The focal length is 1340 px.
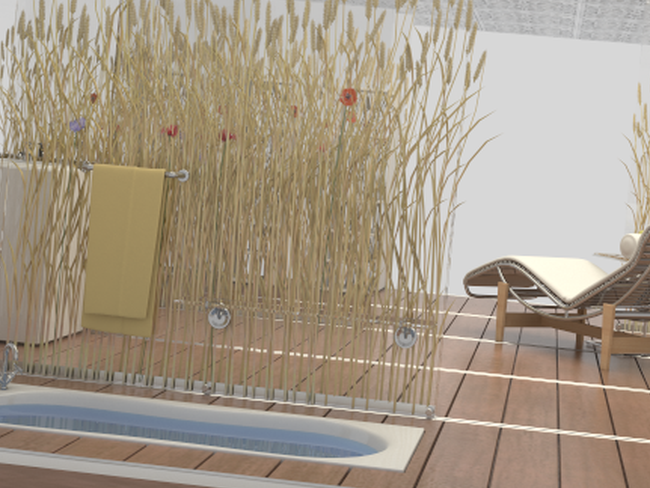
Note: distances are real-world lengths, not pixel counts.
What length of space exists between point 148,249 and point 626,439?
1.98 metres

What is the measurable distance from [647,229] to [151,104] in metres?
2.74

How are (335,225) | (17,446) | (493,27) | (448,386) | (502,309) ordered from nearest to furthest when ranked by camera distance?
1. (17,446)
2. (335,225)
3. (448,386)
4. (502,309)
5. (493,27)

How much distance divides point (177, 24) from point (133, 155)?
54cm

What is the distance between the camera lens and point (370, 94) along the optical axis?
16.9 feet

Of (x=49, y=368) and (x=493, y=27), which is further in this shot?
(x=493, y=27)

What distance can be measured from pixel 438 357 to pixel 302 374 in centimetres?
53

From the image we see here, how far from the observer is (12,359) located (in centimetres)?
503

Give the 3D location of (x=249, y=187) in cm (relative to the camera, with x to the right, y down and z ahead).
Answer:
(-29, -22, 525)

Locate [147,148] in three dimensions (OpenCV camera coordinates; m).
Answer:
(-0.69, -0.38, 5.30)

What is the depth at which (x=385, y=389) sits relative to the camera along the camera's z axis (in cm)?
519

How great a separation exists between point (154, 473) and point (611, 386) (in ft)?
9.64

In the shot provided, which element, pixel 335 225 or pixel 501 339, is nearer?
pixel 335 225

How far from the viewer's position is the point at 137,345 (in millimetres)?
5351

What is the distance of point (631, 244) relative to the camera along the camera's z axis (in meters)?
6.80

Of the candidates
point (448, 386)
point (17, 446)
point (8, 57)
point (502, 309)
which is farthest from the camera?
point (502, 309)

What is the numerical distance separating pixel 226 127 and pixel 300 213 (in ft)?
1.46

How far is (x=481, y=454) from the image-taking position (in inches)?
182

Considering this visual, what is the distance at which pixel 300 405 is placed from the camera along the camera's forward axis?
5251mm

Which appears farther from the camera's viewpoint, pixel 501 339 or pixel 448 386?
pixel 501 339

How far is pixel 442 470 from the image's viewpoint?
4.34 meters

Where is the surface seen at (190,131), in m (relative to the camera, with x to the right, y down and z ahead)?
(-0.52, -0.44, 5.27)

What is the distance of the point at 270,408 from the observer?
16.9 ft
